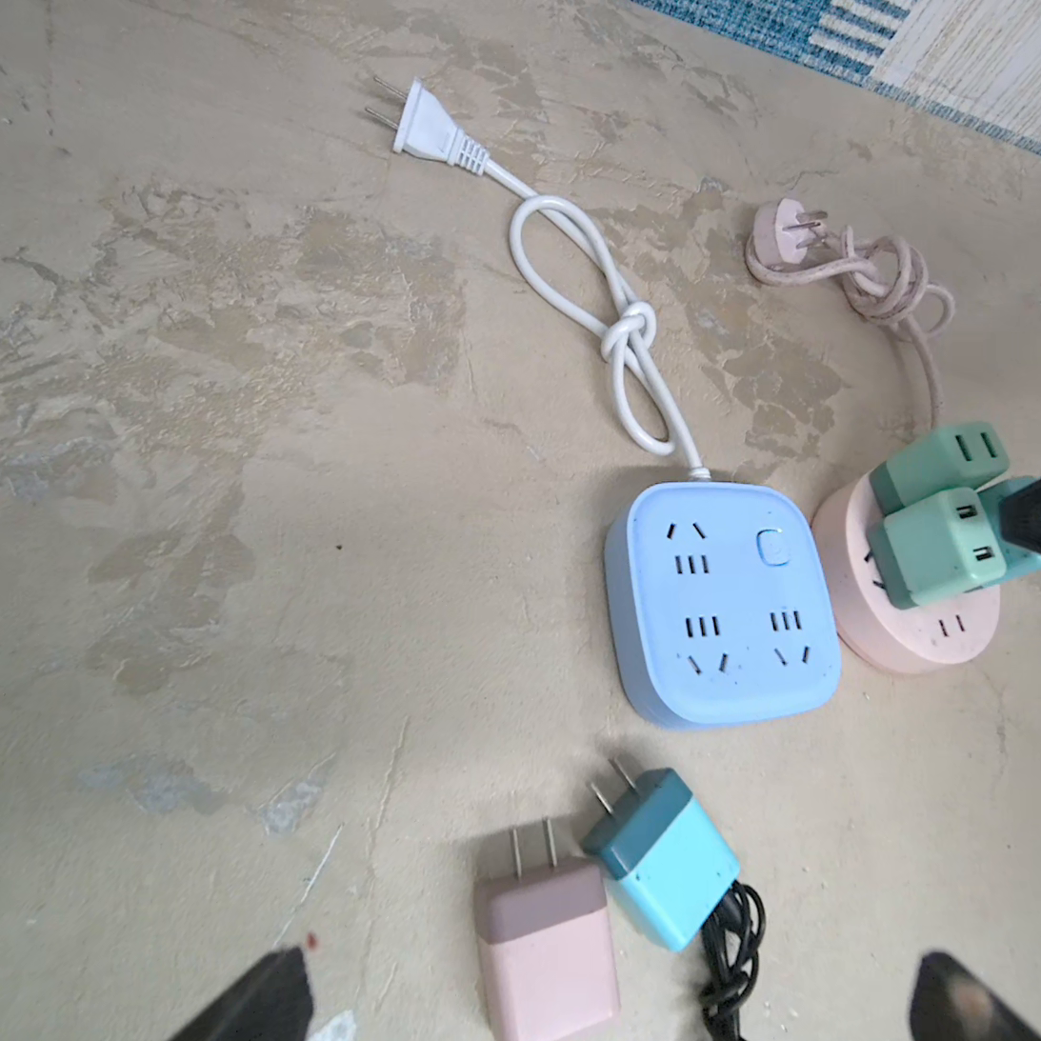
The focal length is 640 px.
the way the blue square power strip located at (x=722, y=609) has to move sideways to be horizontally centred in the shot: left.
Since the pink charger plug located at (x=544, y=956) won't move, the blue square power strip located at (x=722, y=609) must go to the left in the image to meet it.
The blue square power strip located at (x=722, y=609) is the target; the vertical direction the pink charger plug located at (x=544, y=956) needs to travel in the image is up.
